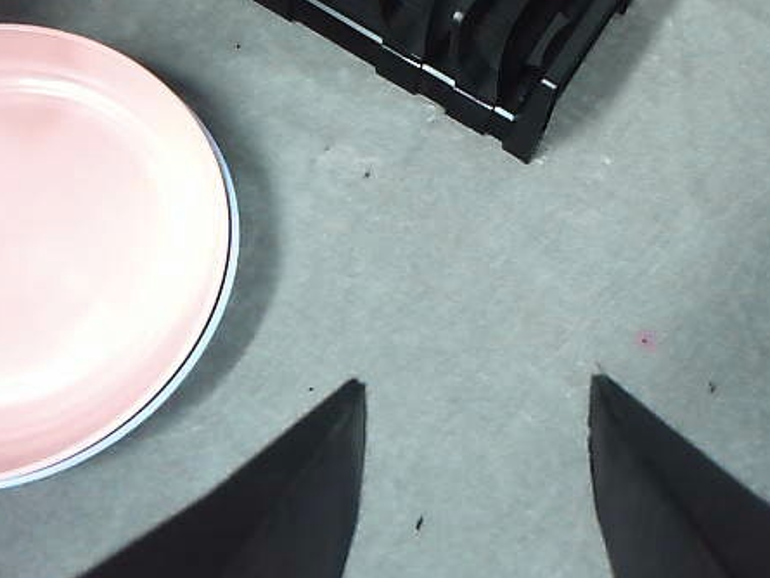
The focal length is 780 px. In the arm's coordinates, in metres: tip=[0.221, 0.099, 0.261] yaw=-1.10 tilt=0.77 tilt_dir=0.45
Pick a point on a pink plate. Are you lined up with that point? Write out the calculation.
Pink plate: at (49, 255)
Going straight down, the gripper lands at: (455, 498)
Offset right in the picture ~ -0.189 m
Offset up in the picture ~ 0.102 m
Picture right, in the arm's axes = (cos(yaw), sin(yaw)) = (cos(-1.10), sin(-1.10)) = (0.454, -0.891)
Picture up, in the arm's axes = (-sin(yaw), cos(yaw)) = (0.891, 0.454)
Move = offset right * picture right + offset up * picture up = -0.189 * (0.454, -0.891) + 0.102 * (0.891, 0.454) = (0.005, 0.215) m
Goal = tip + move = (0.221, 0.099) + (0.005, 0.215) = (0.226, 0.314) m
Length of the move = sqrt(0.005**2 + 0.215**2) = 0.215 m
Lined up (within 0.02 m)? 0.215 >= 0.02, so no
